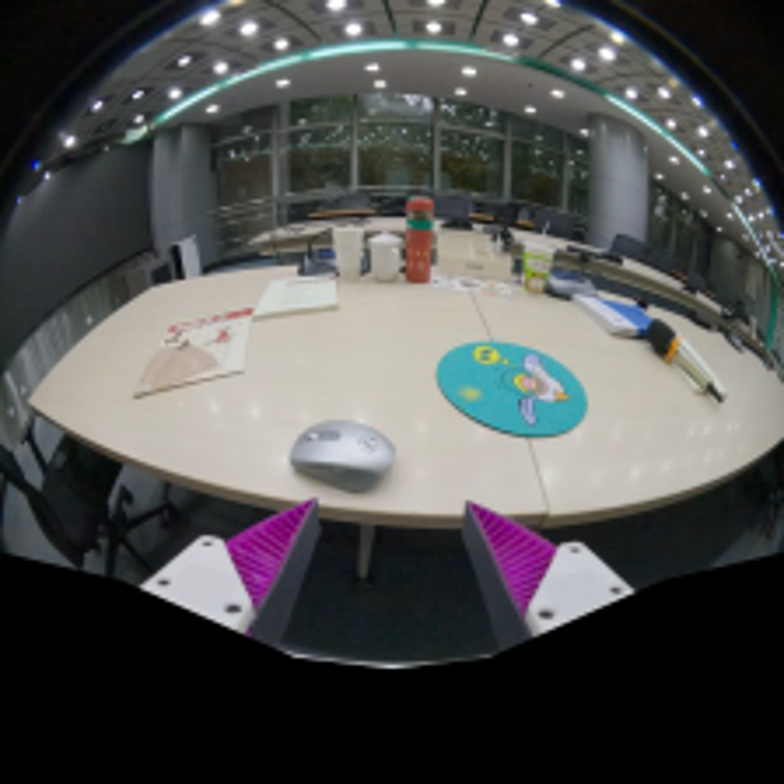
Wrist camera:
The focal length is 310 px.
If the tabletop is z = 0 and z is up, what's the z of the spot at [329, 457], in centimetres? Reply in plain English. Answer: Measured up from the tabletop, the spot at [329, 457] is at 3.0 cm.
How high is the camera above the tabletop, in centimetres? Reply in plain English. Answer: The lens's height over the tabletop is 23.0 cm.
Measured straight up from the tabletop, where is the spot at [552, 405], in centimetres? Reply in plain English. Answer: The spot at [552, 405] is 0.0 cm above the tabletop.
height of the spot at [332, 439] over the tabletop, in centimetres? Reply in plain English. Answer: The spot at [332, 439] is 3.2 cm above the tabletop.
